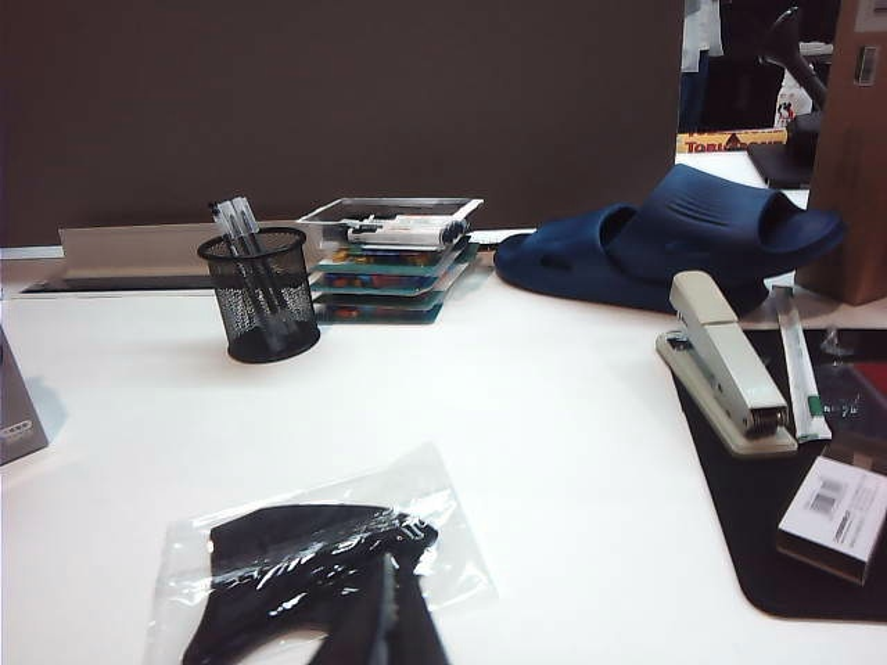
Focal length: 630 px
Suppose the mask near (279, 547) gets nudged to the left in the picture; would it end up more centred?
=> no
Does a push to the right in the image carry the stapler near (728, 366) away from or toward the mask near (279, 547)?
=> away from
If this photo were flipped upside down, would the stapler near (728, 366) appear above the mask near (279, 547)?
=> no
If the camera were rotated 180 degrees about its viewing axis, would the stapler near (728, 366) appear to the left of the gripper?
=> yes
